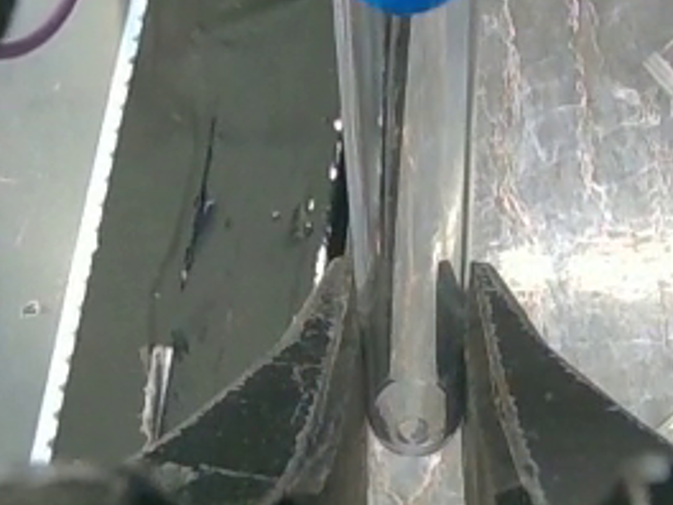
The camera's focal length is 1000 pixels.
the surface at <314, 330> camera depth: 4.6 inches.
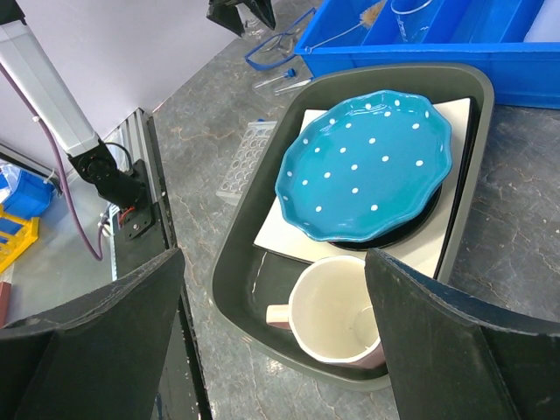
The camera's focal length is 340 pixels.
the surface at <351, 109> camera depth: 16.8 inches.
